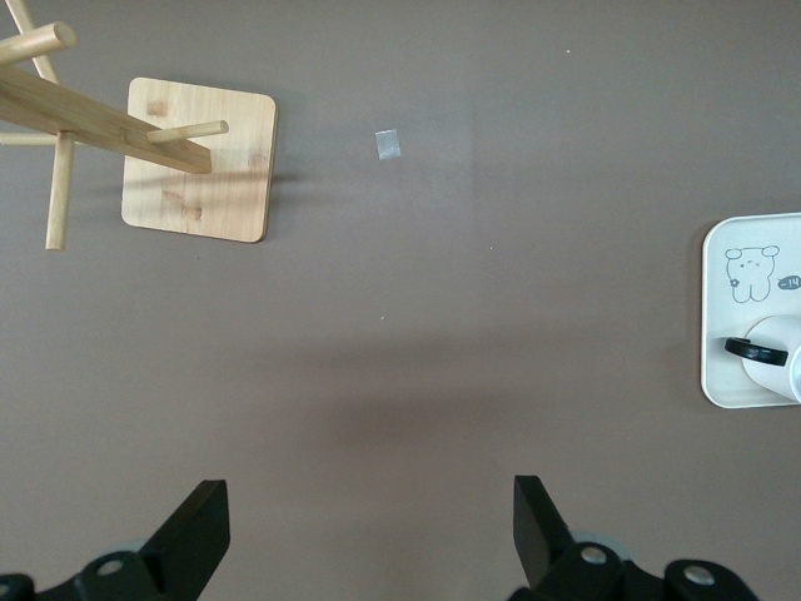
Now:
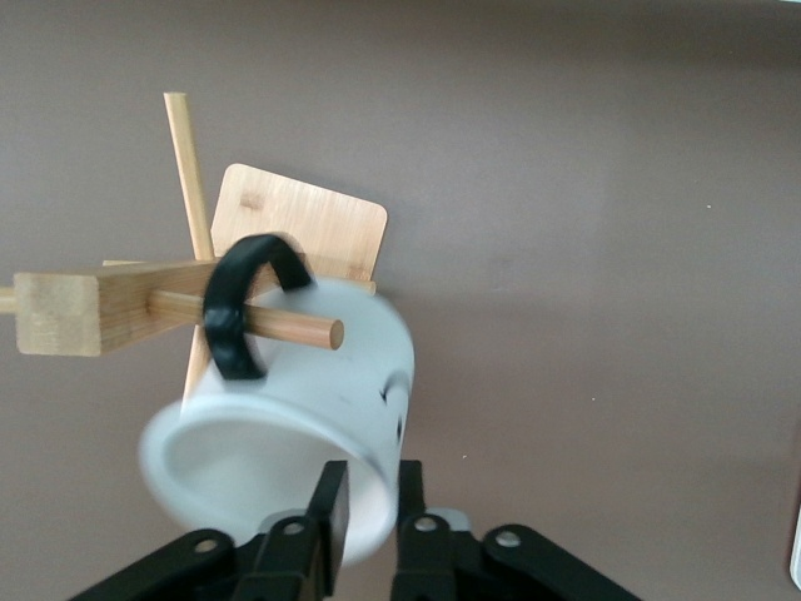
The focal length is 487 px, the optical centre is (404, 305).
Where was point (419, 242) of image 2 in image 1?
[309, 125]
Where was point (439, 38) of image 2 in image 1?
out of view
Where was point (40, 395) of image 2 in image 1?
[6, 310]
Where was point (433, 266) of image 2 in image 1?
[325, 145]
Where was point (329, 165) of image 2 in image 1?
[220, 68]
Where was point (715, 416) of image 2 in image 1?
[608, 250]
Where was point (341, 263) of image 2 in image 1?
[242, 153]
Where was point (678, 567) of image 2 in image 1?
[597, 399]
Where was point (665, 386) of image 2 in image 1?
[555, 227]
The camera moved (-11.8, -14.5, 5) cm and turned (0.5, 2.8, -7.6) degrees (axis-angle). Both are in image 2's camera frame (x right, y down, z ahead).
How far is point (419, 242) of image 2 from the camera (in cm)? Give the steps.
Match in image 1: (309, 125)
Lens distortion: small
Without the rotation = (309, 125) rotated by (-0.5, -2.8, 7.6) degrees = (309, 115)
Shift in y = 115 − 242 = -127 px
Pixels from centre = 115 − 305 = -190 px
Depth = (focal length × move down − pixels from centre × move ahead) ÷ shift = (487 × (-14.5) − (-190) × 5) ÷ (-127) = (-7061.5 − (-950)) ÷ (-127) = -6111.5 ÷ (-127) = 48.1 cm
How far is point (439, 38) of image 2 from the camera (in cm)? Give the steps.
Match in image 1: out of view, so can't triangulate
Estimated depth ≈ 45.7 cm
